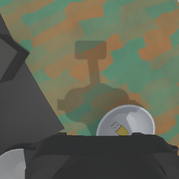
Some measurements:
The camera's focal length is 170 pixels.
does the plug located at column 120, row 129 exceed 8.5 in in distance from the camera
Yes
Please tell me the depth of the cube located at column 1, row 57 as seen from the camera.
20.5 cm
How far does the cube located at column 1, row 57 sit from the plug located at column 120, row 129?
20.9 cm
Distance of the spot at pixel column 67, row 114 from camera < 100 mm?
No
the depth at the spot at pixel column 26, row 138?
28.1 cm
